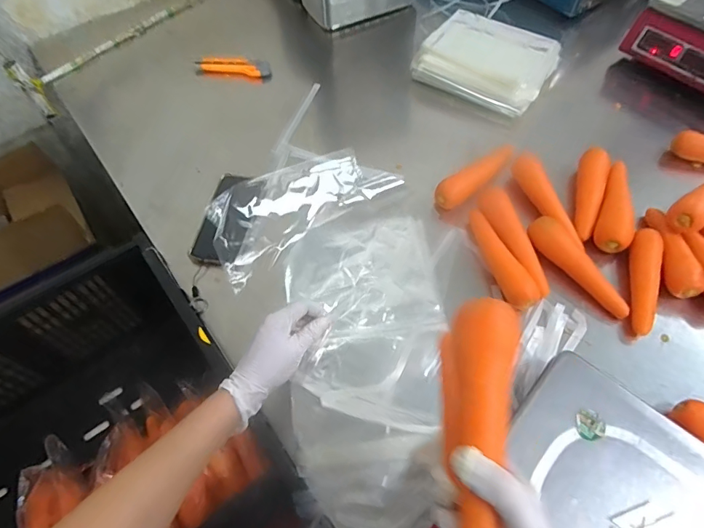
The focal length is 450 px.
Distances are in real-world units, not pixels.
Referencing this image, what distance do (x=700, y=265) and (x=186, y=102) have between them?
2.934ft

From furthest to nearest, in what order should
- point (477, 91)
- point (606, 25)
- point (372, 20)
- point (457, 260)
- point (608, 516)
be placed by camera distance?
point (606, 25)
point (372, 20)
point (477, 91)
point (457, 260)
point (608, 516)

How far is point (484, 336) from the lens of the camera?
31.5 cm

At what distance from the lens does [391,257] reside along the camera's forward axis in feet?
2.157

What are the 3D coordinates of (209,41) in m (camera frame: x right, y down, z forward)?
(-0.323, -0.506, 1.022)

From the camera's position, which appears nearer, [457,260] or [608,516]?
[608,516]

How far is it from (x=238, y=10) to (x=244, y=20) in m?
0.026

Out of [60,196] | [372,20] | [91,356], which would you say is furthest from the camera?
[60,196]

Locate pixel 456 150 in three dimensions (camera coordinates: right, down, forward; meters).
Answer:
(0.205, -0.222, 0.883)

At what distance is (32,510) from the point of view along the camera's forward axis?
0.514 metres

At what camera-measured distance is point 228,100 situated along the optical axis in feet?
2.801

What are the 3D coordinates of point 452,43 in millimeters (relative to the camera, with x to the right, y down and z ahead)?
(193, -422, 862)

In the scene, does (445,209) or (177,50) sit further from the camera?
(177,50)

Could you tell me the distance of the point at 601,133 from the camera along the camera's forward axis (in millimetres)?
1002

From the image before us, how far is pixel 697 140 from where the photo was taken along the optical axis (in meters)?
0.732

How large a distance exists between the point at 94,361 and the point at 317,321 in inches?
18.12

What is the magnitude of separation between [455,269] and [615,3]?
0.892 meters

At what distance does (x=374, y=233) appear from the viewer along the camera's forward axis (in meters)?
0.673

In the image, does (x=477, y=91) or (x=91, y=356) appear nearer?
(x=91, y=356)

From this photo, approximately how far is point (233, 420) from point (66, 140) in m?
1.038

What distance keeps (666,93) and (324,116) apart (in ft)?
2.378

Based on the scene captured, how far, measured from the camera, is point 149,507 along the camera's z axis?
373 mm

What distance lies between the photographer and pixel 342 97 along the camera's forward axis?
110.7 centimetres
